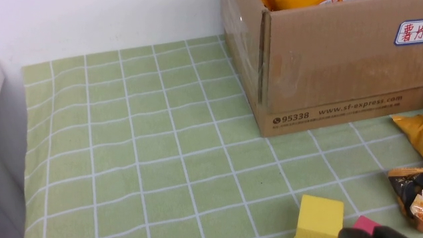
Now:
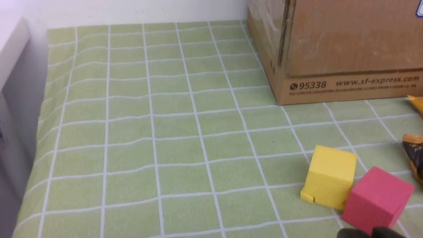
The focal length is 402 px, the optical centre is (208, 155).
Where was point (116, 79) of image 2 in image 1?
[98, 122]
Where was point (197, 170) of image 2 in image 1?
[189, 226]
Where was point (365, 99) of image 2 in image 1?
[350, 122]
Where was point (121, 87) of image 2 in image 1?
[104, 132]
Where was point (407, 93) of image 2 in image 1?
[391, 111]
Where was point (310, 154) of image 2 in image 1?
[298, 196]
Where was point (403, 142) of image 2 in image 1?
[389, 177]
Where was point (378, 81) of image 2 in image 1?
[361, 105]
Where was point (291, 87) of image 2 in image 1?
[274, 122]
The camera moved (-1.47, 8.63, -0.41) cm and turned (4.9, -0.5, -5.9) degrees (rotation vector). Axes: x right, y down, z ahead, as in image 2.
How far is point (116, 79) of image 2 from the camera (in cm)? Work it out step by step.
Match in image 1: (98, 122)
Lens distortion: small
Without the rotation = (98, 122) rotated by (-4.9, 0.5, 5.9) degrees = (104, 146)
Parallax in y = 146 - 79 = 67 px
Pixels from centre = 146 - 155 = -9 px
Depth = (focal length · move down - pixels from centre · move ahead) / parallax = (402 · 8.63 - (-9) · (-0.41)) / 67 = (3469.26 - 3.69) / 67 = 3465.57 / 67 = 51.7 cm
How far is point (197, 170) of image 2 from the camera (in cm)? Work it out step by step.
Match in image 1: (189, 226)
Lens distortion: small
Without the rotation = (189, 226) rotated by (-4.9, 0.5, 5.9) degrees = (183, 260)
Parallax in y = 260 - 170 = 90 px
Pixels from centre = 260 - 155 = 105 px
Depth = (focal length · move down - pixels from centre · move ahead) / parallax = (402 · 8.63 - 105 · (-0.41)) / 90 = (3469.26 - (-43.05)) / 90 = 3512.31 / 90 = 39.0 cm
